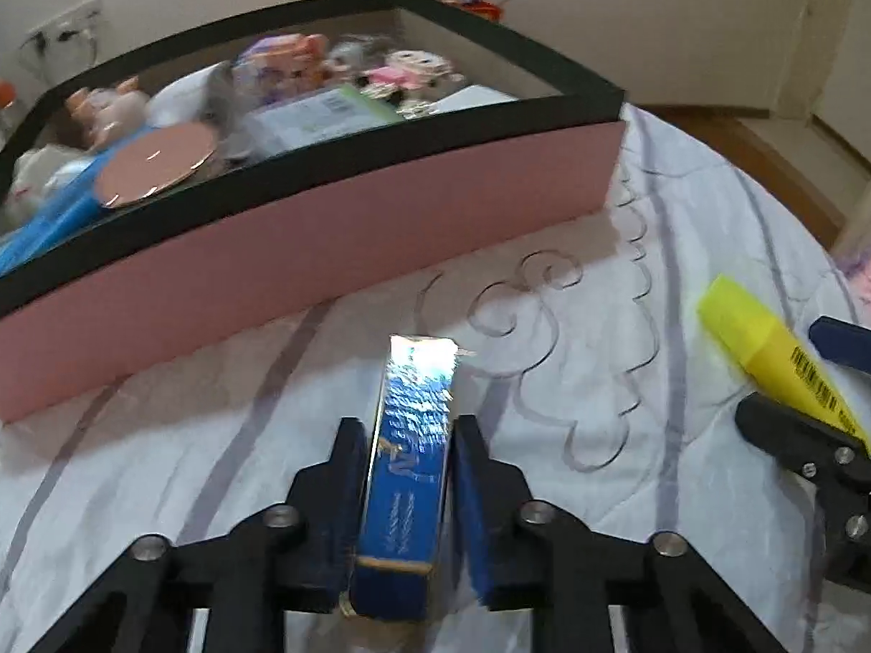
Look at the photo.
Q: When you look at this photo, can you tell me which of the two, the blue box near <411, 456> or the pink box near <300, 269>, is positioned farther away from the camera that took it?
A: the pink box
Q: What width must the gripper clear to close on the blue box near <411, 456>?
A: 1.8 cm
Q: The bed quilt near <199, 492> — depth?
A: 10.4 cm
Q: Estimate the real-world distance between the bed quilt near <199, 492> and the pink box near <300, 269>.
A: 7.1 cm
